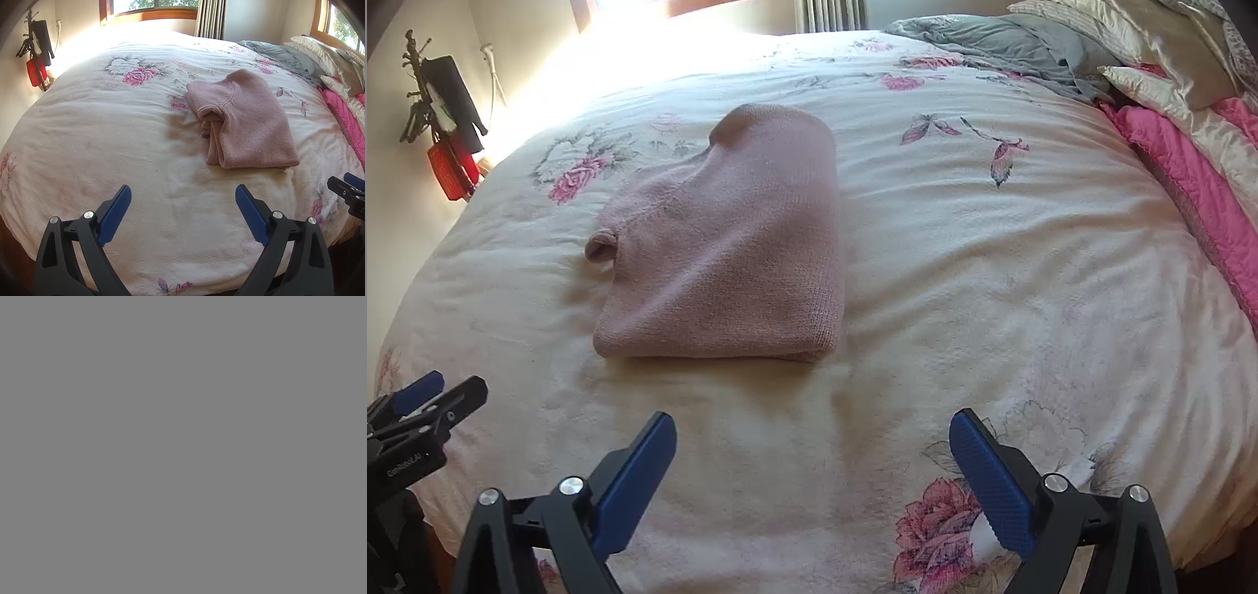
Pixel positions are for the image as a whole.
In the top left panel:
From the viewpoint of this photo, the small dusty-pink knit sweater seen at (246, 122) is 10.1 inches away.
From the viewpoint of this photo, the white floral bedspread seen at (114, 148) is 8.6 inches away.
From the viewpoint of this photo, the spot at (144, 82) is 13.9 inches away.
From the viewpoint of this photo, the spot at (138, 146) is 9.0 inches away.
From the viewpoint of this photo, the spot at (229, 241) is 6.9 inches away.
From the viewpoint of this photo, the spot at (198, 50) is 24.1 inches away.
